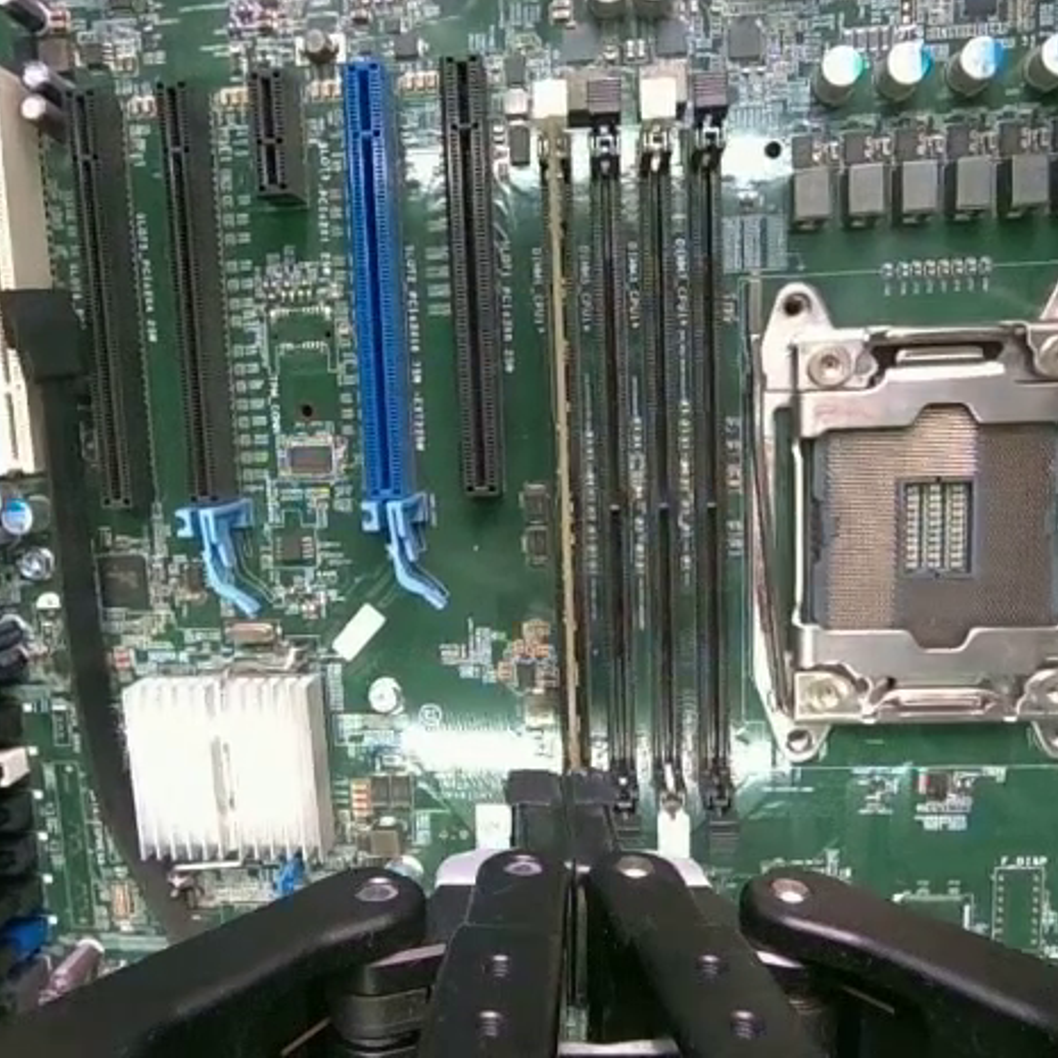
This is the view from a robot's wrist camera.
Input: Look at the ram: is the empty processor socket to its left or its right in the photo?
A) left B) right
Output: B
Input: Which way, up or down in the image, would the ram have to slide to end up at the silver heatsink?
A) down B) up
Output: A
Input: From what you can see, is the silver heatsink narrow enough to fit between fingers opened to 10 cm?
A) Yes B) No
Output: A
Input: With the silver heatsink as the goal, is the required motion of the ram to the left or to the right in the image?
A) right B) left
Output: B
